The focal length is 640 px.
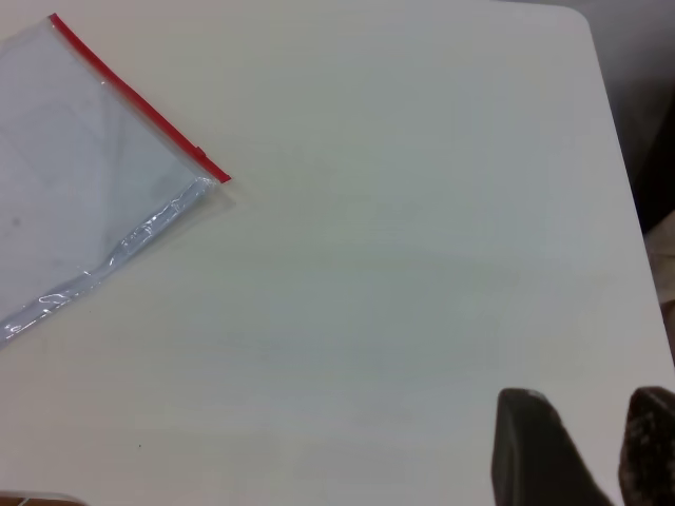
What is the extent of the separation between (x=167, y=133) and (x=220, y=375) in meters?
0.242

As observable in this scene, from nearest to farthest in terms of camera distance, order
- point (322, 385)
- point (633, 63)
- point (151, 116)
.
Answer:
point (322, 385), point (151, 116), point (633, 63)

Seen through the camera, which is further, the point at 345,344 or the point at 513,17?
the point at 513,17

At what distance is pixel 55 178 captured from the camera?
56.7cm

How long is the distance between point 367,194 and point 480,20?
271mm

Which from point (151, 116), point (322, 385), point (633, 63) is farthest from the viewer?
point (633, 63)

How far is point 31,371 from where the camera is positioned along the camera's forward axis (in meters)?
0.483

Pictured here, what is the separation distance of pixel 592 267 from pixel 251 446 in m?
0.318

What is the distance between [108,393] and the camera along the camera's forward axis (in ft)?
1.567

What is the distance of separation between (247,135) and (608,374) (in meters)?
0.373

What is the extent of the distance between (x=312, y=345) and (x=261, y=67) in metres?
0.305

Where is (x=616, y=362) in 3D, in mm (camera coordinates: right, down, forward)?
(222, 81, 506)

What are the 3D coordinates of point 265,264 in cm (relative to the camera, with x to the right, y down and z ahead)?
(-5.6, 0.5, 53.5)

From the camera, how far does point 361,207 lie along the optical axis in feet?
1.867

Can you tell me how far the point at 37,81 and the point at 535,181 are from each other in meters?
0.482

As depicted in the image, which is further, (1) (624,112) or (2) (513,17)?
(1) (624,112)

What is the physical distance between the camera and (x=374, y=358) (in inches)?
19.70

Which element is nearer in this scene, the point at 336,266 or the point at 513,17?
the point at 336,266

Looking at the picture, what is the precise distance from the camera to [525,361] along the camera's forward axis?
1.660ft

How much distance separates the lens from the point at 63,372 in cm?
48.5

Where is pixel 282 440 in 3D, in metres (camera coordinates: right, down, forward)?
(-0.036, 0.132, 0.467)

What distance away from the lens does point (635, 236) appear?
1.857 ft

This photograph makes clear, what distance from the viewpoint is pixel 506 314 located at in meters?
0.524
